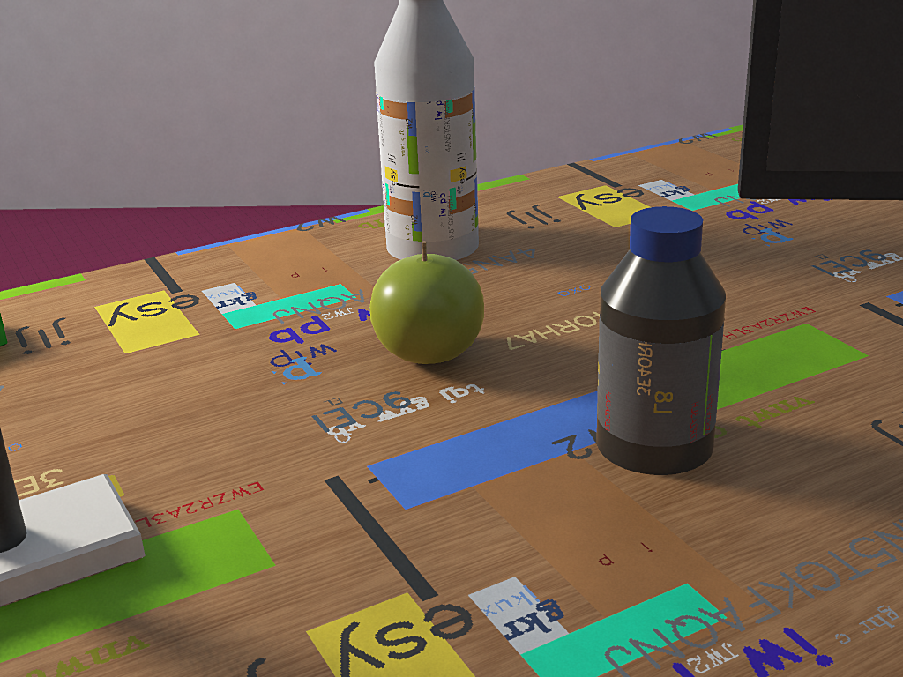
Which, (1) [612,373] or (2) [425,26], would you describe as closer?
(1) [612,373]

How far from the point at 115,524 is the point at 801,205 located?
0.524m

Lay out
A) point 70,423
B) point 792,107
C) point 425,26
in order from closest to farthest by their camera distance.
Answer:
1. point 792,107
2. point 70,423
3. point 425,26

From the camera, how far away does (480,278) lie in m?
0.705

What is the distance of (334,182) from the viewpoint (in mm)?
2996

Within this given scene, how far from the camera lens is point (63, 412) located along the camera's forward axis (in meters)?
0.579

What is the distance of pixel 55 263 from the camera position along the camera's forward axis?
2745 mm

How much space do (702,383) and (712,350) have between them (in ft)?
0.050

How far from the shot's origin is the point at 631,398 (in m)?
0.498

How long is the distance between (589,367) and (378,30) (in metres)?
2.349

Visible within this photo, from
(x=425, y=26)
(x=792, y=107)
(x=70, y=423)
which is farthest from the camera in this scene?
(x=425, y=26)

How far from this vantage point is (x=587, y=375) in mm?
593

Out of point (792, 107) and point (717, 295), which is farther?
point (717, 295)

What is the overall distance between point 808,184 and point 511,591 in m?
0.193

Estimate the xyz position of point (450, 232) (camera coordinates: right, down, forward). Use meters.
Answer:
(-0.001, -0.066, 0.720)

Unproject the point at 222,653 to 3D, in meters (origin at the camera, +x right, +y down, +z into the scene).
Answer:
(-0.083, 0.115, 0.420)

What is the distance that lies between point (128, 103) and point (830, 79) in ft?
8.968

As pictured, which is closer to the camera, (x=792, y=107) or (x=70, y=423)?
(x=792, y=107)

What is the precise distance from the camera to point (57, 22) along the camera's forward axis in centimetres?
284.3

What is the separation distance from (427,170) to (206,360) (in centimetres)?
18.1

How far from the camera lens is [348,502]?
0.501 m

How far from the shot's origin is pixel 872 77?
41.7cm

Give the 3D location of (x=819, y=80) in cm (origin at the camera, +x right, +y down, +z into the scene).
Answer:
(13.4, -9.4, 42.0)
